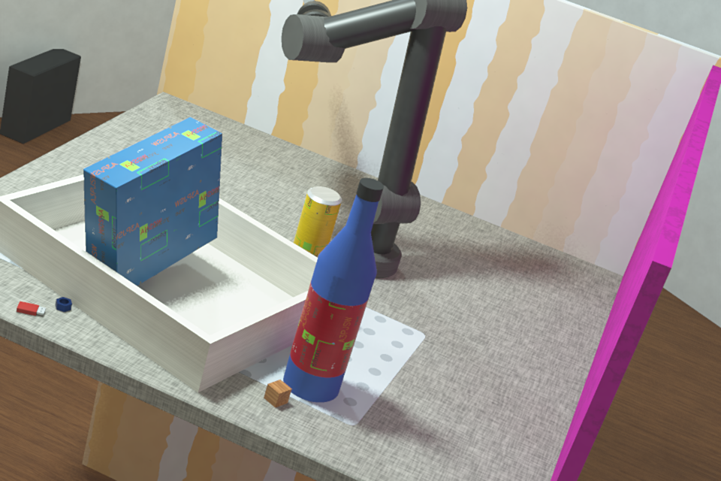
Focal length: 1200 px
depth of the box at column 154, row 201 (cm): 158
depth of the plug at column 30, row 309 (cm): 155
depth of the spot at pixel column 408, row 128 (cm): 179
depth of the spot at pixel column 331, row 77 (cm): 218
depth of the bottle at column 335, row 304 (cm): 148
